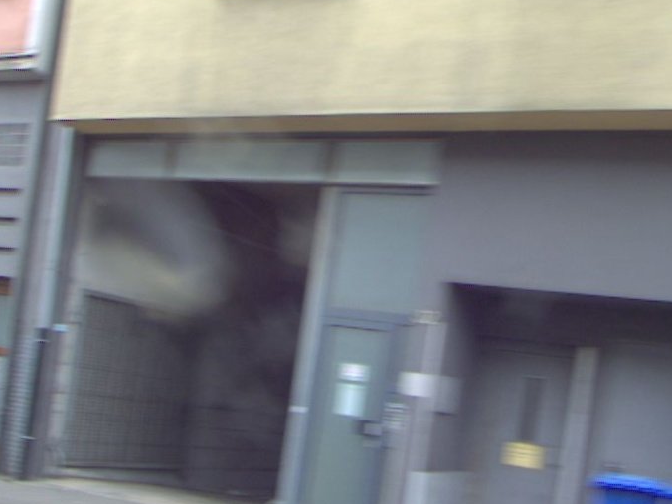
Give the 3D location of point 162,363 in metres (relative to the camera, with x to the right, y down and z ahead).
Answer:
(-2.36, 1.46, 13.32)

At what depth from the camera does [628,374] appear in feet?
28.7

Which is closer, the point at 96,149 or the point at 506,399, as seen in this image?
the point at 506,399

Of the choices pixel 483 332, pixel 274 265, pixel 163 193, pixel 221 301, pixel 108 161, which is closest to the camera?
pixel 483 332

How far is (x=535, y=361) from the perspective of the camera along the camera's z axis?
9502mm

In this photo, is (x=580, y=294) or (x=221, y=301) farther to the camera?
(x=221, y=301)

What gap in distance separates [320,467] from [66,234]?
4.35 meters

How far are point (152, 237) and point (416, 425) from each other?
543 centimetres

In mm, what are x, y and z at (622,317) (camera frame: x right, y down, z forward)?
(2618, 582, 8890)

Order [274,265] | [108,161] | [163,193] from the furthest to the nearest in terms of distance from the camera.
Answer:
1. [274,265]
2. [163,193]
3. [108,161]

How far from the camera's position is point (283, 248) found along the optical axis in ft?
50.5

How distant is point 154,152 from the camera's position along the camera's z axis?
38.1 feet

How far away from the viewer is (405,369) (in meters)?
9.38

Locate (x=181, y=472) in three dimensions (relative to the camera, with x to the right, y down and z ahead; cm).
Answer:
(-218, 298, 1360)

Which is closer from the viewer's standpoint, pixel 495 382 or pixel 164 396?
pixel 495 382

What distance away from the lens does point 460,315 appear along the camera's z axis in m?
9.32

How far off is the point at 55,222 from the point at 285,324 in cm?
464

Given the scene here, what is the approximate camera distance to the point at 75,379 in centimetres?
1204

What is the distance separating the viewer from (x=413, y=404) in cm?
904

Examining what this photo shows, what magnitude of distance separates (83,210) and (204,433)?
376 centimetres

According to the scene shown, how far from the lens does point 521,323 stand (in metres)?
9.41

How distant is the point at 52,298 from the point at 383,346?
177 inches

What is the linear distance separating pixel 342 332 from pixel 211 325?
15.3 ft
